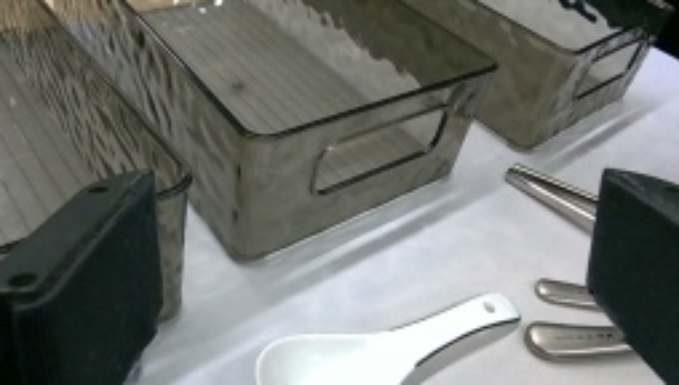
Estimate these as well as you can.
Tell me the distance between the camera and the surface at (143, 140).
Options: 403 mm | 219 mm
219 mm
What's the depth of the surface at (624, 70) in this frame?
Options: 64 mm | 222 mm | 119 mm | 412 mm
412 mm
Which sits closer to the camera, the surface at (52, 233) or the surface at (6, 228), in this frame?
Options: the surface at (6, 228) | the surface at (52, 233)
the surface at (52, 233)
